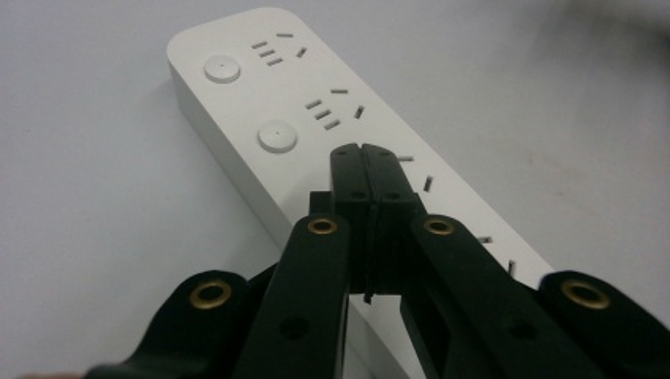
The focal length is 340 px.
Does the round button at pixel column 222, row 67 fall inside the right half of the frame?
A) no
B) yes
A) no
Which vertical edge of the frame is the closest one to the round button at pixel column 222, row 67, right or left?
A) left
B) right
A) left
